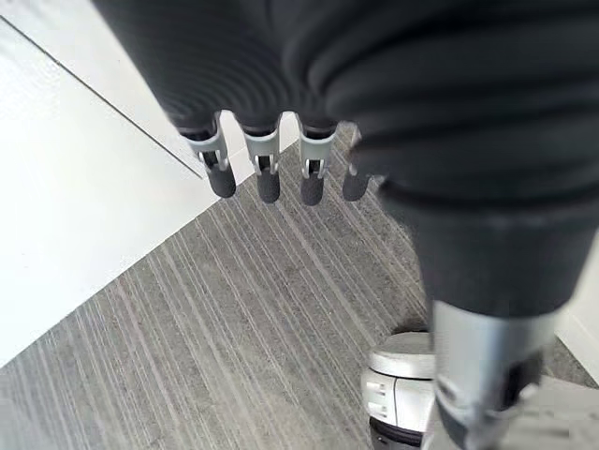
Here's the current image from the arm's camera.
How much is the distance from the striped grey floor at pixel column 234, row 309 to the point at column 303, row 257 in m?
0.204
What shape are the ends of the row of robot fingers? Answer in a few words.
Rounded, like blunt cylinders
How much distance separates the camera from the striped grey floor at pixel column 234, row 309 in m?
0.658
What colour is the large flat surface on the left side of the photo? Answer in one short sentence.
The large flat surface on the left is white.
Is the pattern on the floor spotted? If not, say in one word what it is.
Striped
